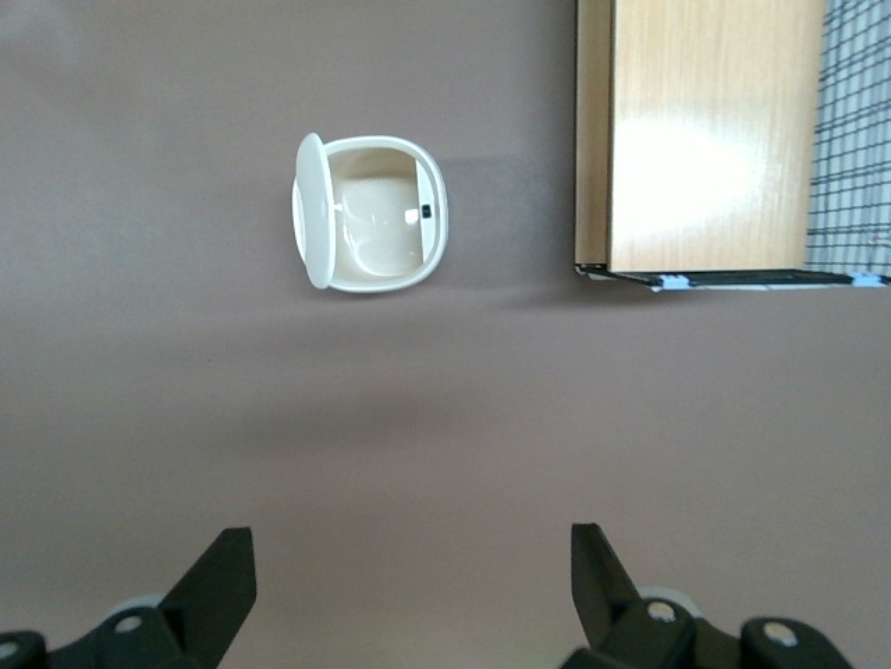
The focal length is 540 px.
if the hand moves 14 cm straight ahead, does it still fall short of the wooden box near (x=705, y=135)
Write 1 for yes and 0 for no.
1
In the left-right direction, how far is the wooden box from the fingers? (Unit: centimeters) Tell me briefly.
20.4 cm right, roughly.
In the gripper's own coordinates, how far up or down is the wooden box from its approach axis? (Unit: centimeters) Tell me briefly.
17.3 cm up in the tool frame.
